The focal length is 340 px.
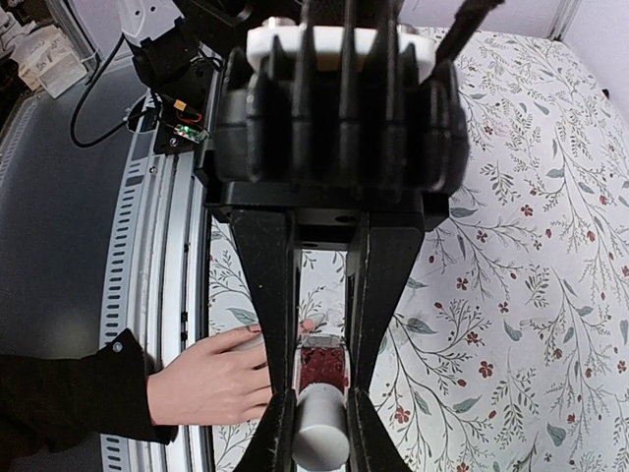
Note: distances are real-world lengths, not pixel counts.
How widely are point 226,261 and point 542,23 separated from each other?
2.671ft

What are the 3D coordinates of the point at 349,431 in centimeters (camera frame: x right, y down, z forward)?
(0.8, 4.8, 7.1)

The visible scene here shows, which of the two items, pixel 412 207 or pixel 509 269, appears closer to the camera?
pixel 412 207

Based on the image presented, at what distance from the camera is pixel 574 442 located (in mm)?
238

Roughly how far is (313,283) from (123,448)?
0.281m

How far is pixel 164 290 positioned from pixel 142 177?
16.5 cm

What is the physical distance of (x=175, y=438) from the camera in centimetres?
27.5

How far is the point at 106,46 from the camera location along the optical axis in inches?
20.71

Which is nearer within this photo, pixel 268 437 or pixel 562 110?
pixel 268 437

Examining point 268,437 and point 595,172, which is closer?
point 268,437

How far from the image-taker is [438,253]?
0.340 meters

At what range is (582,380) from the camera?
0.870ft

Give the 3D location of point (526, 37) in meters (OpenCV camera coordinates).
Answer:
(0.433, -0.402, 0.512)

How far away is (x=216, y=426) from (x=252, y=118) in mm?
329

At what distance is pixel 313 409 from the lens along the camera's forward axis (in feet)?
0.270

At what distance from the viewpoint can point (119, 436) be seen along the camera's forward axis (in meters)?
0.246

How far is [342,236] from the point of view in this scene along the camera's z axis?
14.6cm
